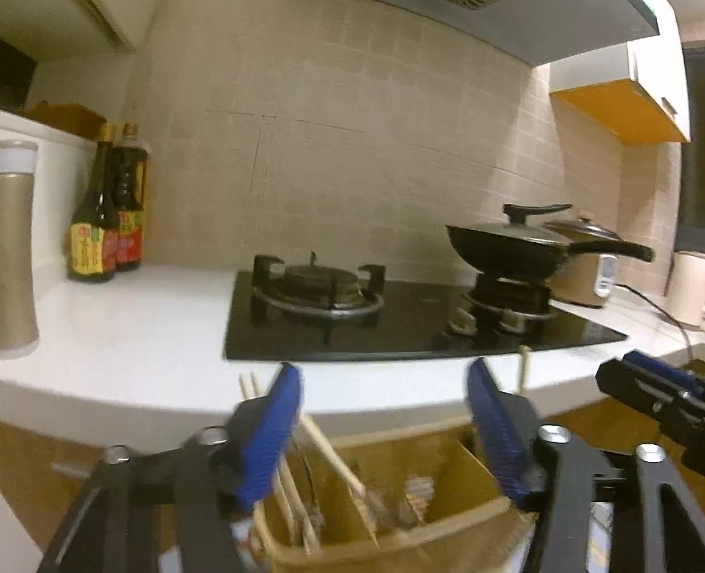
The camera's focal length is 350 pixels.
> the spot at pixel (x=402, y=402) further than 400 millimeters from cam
no
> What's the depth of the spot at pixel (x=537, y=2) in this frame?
about 555 millimeters
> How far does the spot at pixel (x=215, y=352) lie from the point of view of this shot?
about 340 millimeters
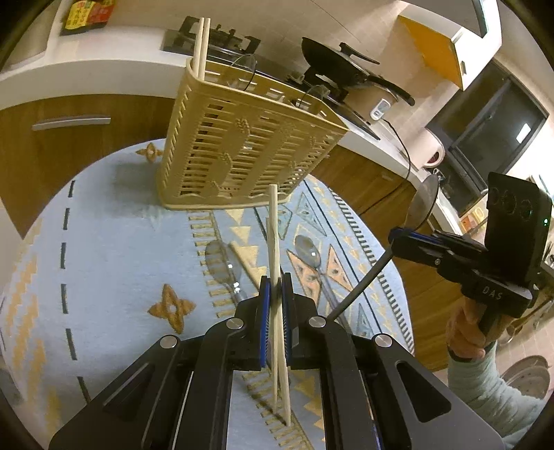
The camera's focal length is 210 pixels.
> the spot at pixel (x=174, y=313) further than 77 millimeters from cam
yes
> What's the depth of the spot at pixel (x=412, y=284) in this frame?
about 891 millimeters
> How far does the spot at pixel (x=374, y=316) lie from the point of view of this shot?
about 289 millimeters
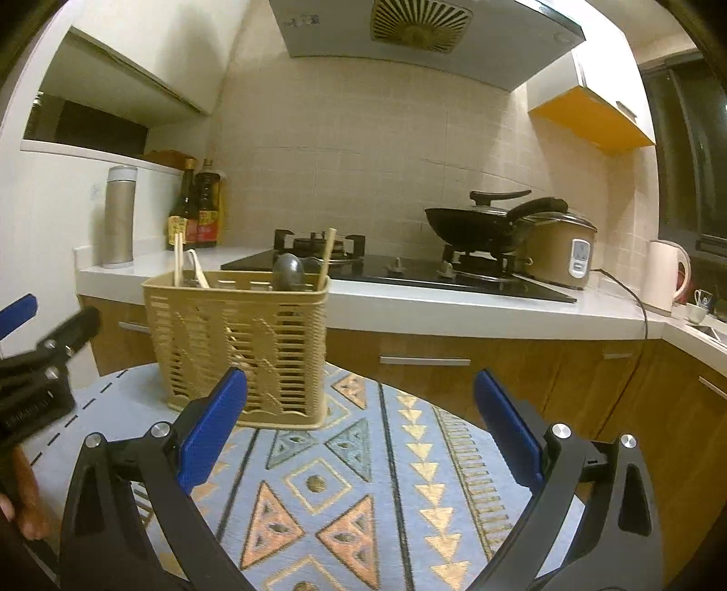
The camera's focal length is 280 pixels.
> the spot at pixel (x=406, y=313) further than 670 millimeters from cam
no
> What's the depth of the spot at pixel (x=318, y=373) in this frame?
about 249 millimeters
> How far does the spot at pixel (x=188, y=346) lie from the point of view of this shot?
about 224 millimeters
